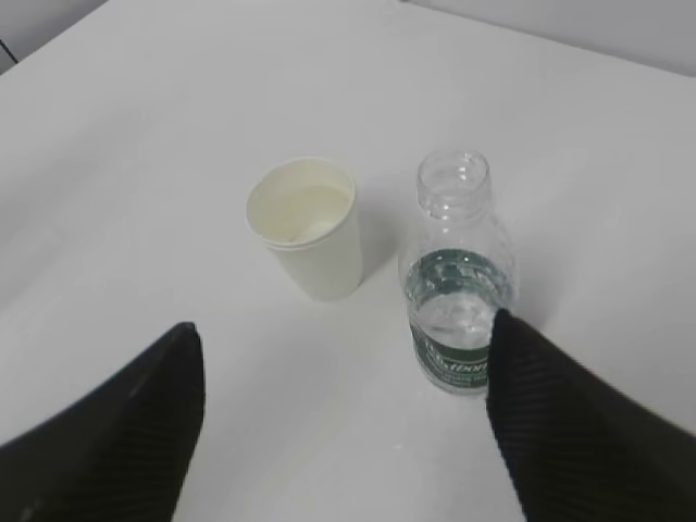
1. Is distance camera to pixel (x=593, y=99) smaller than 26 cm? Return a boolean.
false
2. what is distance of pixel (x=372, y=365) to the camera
Close to 36.3 cm.
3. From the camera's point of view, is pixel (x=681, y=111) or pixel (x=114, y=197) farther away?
It's pixel (x=114, y=197).
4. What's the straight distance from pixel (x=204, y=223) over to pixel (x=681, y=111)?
About 41.1 cm, straight-line.
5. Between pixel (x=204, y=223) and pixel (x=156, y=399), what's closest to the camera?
Pixel (x=156, y=399), I think.
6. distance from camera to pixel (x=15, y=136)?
It's 62.3 cm away.
